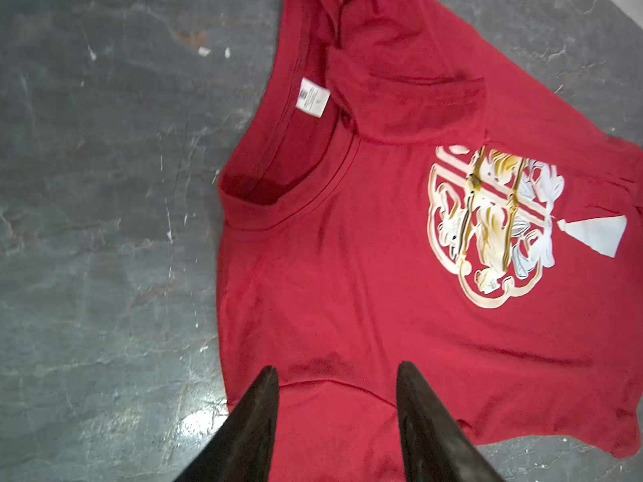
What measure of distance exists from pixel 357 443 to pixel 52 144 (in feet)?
0.86

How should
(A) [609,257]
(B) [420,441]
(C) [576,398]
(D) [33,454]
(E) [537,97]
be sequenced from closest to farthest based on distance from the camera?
(B) [420,441] → (D) [33,454] → (E) [537,97] → (C) [576,398] → (A) [609,257]

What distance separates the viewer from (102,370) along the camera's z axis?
161 millimetres

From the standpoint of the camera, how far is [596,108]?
311mm

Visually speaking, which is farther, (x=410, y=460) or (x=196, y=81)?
(x=196, y=81)

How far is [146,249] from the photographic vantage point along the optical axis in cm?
16.6

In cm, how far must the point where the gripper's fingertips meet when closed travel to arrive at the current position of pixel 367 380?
12.8

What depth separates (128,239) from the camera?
16.4cm

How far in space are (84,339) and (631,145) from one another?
0.57 meters

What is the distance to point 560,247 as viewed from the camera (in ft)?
0.92

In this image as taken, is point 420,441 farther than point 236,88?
No

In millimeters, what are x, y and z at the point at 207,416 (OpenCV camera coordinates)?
(-70, 101, 177)

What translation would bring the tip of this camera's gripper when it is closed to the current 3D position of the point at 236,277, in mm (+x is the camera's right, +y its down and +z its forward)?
(-59, -26, 82)

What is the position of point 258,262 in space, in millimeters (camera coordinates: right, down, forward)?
(-41, 13, 183)

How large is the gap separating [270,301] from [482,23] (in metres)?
0.32

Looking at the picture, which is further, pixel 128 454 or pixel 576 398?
pixel 576 398

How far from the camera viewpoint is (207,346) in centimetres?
17.7

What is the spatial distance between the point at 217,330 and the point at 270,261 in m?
0.05

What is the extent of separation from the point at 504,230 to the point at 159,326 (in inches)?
11.63

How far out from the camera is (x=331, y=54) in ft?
0.61

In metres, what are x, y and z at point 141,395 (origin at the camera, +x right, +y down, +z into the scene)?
(-0.103, 0.083, 0.166)

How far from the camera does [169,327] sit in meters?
0.17

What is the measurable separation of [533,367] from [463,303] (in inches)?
4.42

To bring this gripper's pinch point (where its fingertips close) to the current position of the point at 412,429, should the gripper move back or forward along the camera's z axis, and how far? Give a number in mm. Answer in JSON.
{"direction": "back", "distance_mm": 19}

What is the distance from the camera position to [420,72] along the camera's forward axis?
0.22 meters

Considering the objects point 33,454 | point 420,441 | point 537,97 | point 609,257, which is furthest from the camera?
point 609,257

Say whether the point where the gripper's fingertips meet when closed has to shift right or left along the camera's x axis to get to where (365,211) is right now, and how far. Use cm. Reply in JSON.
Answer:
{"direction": "right", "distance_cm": 2.9}
